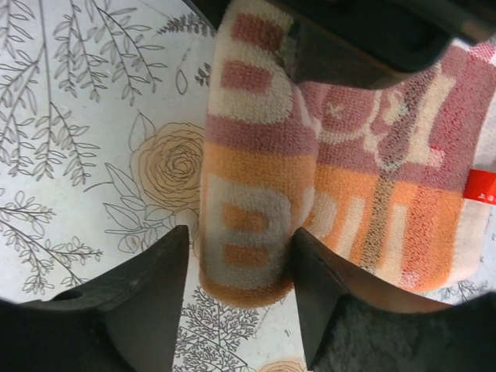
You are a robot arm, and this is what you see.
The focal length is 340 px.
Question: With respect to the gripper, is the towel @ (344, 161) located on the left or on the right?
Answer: right

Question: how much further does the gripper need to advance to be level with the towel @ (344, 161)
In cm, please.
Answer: roughly 2.3 cm

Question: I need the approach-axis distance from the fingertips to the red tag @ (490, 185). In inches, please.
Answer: roughly 1.0 in

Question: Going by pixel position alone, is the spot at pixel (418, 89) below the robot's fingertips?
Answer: no

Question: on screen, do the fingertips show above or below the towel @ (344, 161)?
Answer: below

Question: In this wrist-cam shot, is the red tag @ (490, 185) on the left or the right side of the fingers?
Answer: right

